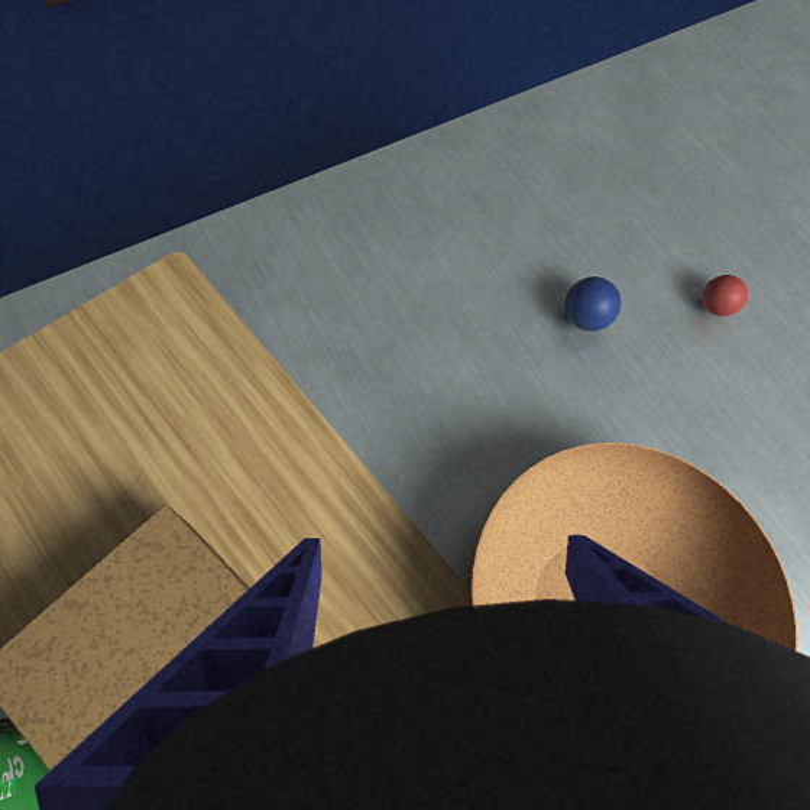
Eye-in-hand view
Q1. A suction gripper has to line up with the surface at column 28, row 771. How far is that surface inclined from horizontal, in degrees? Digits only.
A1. 90

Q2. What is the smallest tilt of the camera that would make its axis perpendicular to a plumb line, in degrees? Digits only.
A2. 67

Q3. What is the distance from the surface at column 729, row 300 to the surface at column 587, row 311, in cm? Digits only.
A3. 11.1

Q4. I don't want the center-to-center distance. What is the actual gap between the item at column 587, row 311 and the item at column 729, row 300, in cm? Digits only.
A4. 7.0

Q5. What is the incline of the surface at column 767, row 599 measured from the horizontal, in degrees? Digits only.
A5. 71

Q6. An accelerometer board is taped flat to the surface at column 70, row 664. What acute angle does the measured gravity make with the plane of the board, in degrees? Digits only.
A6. 90

